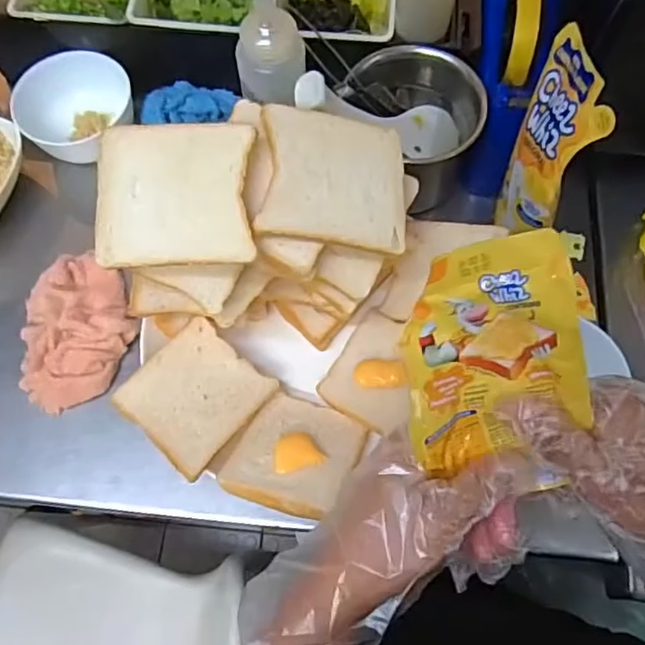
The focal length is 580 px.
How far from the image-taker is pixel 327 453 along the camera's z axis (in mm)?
415

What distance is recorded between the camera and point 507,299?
268 millimetres

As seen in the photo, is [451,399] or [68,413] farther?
[68,413]

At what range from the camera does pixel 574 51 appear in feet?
1.29

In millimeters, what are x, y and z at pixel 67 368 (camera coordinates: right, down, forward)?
(-207, 37, 472)

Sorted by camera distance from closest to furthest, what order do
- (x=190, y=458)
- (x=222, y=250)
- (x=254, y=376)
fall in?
(x=222, y=250)
(x=190, y=458)
(x=254, y=376)

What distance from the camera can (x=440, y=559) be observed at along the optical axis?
28.3 centimetres

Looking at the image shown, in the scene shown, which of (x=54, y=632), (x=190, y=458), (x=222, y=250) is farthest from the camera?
(x=54, y=632)

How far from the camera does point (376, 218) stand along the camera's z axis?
14.75 inches

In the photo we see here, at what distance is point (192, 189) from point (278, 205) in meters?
0.05

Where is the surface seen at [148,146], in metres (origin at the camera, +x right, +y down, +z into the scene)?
(-0.105, -0.107, 0.352)

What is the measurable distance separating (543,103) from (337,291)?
0.21 metres

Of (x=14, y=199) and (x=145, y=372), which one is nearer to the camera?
(x=145, y=372)

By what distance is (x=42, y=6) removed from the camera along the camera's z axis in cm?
52.9

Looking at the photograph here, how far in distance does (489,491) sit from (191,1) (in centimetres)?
48.6

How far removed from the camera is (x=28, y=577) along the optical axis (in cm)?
76.9

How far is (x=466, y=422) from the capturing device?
30.3 centimetres

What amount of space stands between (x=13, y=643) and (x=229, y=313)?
614 millimetres

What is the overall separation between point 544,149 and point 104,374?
382 mm

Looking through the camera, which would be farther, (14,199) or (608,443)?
(14,199)

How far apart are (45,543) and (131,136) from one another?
65.6 cm

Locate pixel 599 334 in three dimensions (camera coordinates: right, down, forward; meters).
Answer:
(0.210, 0.009, 0.440)

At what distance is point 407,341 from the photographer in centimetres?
28.1
